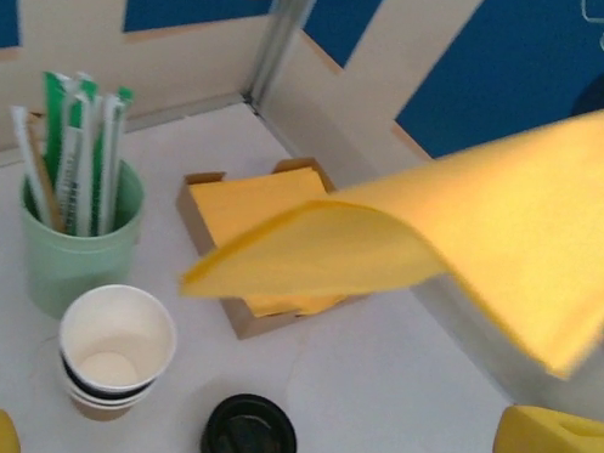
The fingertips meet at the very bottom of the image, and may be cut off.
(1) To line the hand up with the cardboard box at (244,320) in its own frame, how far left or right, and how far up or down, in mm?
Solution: left by 7 mm; down by 221 mm
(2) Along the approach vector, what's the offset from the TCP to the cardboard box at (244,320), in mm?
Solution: 377 mm
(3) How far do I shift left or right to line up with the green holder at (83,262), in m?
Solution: left by 0.145 m
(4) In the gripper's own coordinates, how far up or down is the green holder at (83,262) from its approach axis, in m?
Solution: down by 0.112 m
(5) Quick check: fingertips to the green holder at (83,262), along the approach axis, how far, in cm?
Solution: 29.8 cm
